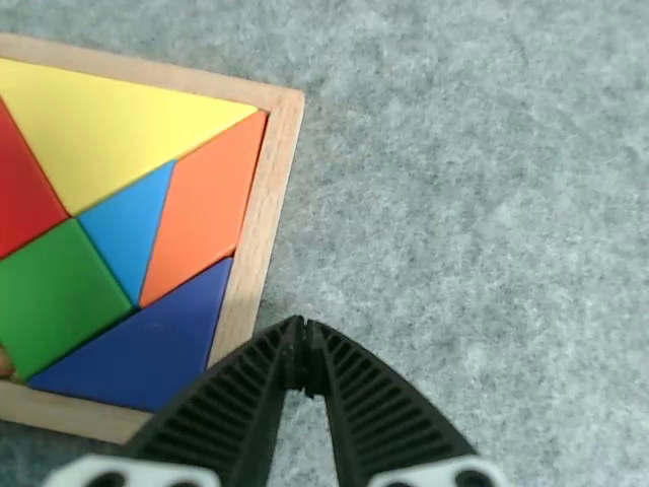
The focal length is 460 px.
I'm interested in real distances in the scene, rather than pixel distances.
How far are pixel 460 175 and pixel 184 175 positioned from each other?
9.4cm

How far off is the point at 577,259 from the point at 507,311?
3.1 cm

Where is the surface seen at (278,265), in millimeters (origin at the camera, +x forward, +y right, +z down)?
(151, -19, 7)

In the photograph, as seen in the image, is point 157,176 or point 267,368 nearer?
point 267,368

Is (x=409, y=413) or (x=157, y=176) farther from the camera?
(x=157, y=176)

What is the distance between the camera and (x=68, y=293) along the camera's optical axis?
135mm

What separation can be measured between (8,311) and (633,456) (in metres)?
0.193

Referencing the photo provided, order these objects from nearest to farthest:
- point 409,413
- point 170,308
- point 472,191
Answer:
point 409,413 < point 170,308 < point 472,191

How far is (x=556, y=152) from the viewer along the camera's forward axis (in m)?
0.165

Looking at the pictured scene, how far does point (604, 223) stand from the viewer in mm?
159

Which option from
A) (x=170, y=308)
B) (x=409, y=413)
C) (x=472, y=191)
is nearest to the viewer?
(x=409, y=413)

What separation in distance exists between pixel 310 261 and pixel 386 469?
83mm

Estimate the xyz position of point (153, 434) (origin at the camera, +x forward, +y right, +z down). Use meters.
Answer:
(0.081, -0.032, 0.034)

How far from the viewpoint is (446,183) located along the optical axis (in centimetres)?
16.0

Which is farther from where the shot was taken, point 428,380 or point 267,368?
point 428,380

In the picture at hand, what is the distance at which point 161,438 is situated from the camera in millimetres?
80

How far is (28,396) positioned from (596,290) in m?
0.177

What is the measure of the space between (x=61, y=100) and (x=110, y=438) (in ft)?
0.353

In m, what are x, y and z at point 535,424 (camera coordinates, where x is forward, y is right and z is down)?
(0.141, 0.061, 0.056)

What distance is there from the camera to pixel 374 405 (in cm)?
9.1

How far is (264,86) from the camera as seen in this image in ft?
0.521

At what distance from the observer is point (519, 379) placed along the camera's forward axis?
14.5cm

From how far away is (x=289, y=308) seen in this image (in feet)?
0.484
